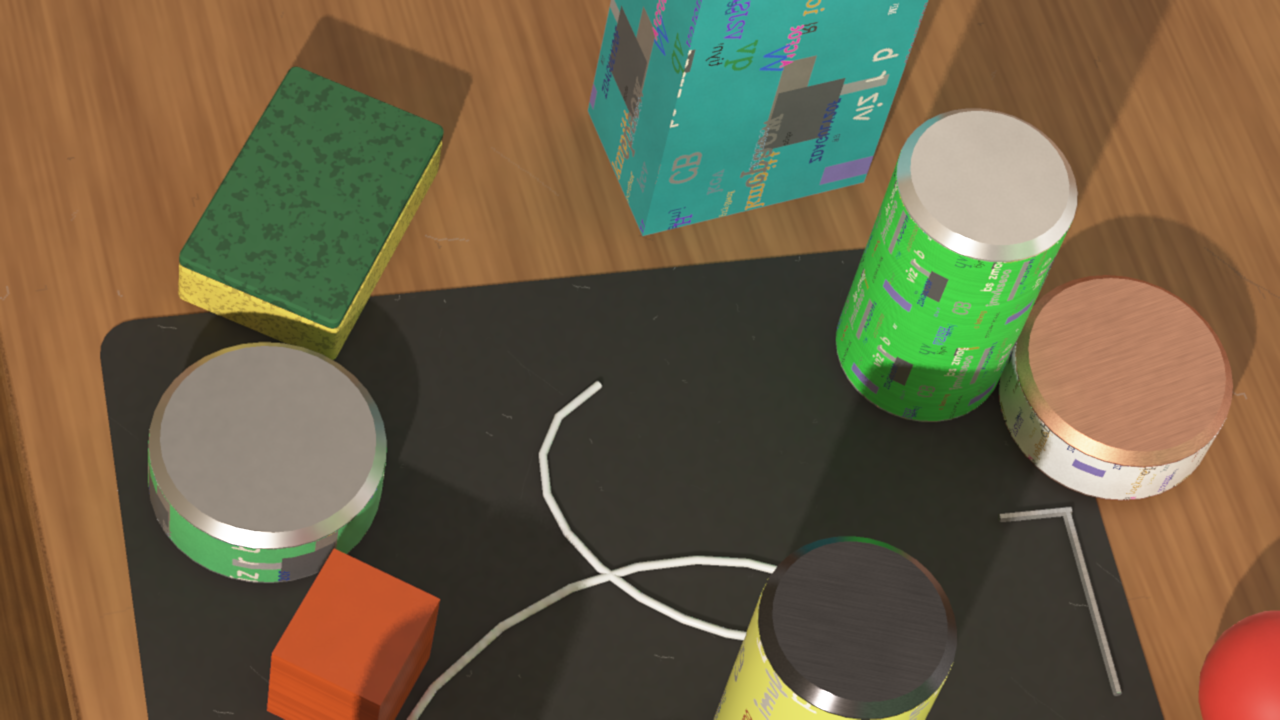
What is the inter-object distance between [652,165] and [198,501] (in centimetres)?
22.4

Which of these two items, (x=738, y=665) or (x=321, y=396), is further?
(x=321, y=396)

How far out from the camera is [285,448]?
3.620 feet

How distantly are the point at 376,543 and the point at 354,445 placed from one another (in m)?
0.042

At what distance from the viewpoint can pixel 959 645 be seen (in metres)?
1.140

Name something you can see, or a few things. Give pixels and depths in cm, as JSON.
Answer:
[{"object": "sponge", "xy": [310, 212], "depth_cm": 116.3}, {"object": "hex key", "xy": [1084, 579], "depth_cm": 115.8}]

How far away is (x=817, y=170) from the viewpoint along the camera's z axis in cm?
122.1

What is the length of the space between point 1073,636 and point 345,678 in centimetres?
28.0

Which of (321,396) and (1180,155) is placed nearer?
(321,396)

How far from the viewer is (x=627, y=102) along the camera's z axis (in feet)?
3.912

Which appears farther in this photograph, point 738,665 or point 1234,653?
point 1234,653

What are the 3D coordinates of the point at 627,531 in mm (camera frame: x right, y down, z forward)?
(-5, 64, 1145)

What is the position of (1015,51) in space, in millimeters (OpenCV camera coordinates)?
(157, -129, 1290)

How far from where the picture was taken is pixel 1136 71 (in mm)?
1294

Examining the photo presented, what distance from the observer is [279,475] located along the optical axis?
1097mm

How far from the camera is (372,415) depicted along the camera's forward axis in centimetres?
111.6

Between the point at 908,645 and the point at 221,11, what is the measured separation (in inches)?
16.71

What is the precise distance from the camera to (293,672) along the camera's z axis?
1.053 meters
